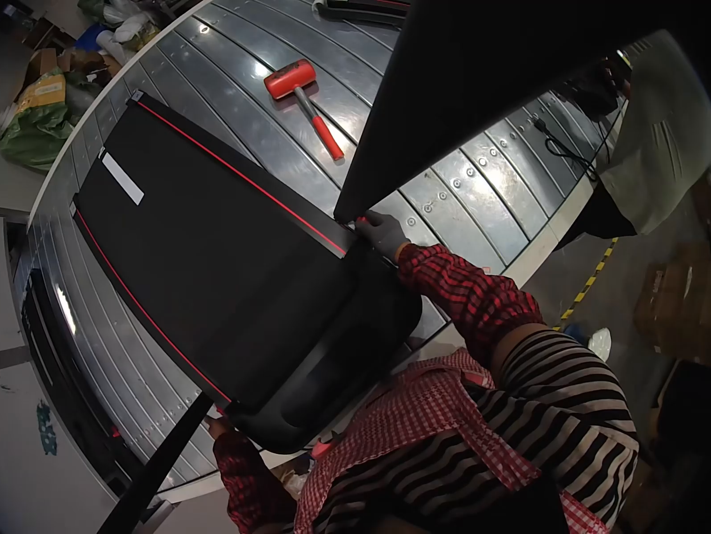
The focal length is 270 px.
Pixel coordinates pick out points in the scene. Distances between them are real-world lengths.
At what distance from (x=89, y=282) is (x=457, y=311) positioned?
3.482 ft

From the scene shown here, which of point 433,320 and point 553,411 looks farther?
point 433,320

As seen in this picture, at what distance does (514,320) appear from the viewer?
0.29m

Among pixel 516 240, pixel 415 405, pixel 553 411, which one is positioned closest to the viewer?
pixel 553 411

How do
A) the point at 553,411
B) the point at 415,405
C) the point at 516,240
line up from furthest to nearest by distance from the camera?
the point at 516,240, the point at 415,405, the point at 553,411

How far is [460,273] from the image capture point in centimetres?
39.7

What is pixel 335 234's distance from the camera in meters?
0.51

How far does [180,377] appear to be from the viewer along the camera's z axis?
0.60 metres

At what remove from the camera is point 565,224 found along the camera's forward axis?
578 millimetres

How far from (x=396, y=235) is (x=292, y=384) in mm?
345

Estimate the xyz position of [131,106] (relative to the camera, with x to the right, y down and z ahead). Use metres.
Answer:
(-0.687, -0.521, 0.529)

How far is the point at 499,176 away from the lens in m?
0.58

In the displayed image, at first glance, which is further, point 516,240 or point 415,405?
point 516,240

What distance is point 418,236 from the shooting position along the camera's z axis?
0.59 metres

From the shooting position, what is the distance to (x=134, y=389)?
59.1cm

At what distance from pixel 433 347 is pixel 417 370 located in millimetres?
127

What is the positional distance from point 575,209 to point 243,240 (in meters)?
0.87

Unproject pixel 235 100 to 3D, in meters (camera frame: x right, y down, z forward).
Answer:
(-0.326, -0.477, 0.614)

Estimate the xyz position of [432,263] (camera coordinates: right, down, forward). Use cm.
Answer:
(12.4, -0.5, 42.7)

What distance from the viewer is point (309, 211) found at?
509 millimetres

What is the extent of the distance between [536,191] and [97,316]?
1.39 meters

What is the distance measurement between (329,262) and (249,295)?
175 millimetres

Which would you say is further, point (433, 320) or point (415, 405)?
point (433, 320)
